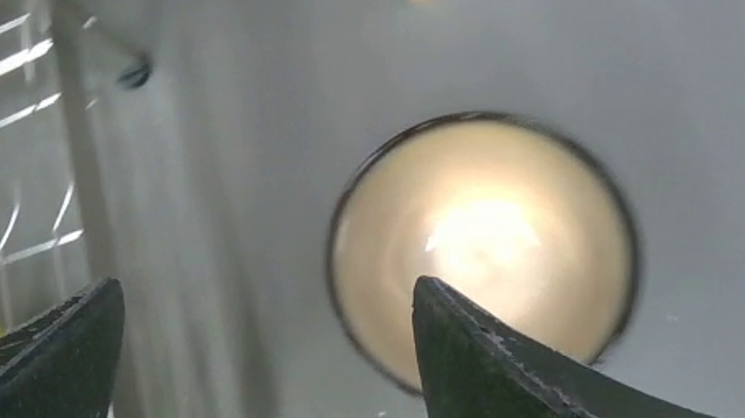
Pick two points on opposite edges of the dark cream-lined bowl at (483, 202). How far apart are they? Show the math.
Real size: about 12.0 cm
Opposite edges: (329, 271), (630, 220)
Apparent size = sqrt((630 - 329)^2 + (271 - 220)^2) = 305 px
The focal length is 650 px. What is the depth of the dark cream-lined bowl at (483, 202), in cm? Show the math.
Depth = focal length * real size / apparent size = 650 * 12.0 / 305 = 25.6 cm
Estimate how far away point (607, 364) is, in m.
0.296
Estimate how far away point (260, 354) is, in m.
0.349
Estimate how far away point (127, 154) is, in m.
0.405
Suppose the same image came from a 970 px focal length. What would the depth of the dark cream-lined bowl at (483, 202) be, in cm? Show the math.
Depth = focal length * real size / apparent size = 970 * 12.0 / 305 = 38.2 cm
